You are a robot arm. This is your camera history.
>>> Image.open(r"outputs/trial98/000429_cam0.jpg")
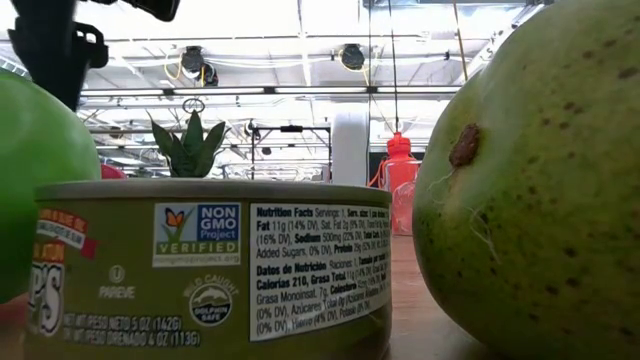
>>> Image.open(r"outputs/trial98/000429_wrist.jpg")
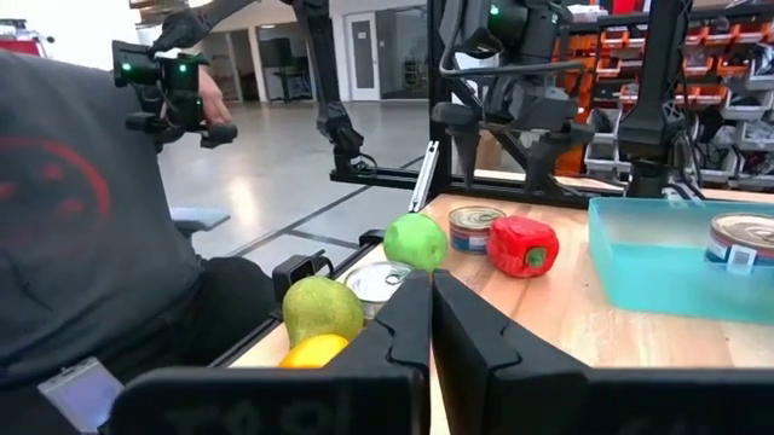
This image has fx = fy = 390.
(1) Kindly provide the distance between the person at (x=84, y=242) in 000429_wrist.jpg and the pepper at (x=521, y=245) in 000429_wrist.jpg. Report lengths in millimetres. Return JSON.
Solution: {"result_mm": 560}
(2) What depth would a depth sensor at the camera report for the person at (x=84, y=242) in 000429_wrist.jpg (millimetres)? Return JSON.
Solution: {"result_mm": 507}
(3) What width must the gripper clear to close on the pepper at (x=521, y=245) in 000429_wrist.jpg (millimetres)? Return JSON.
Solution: {"result_mm": 87}
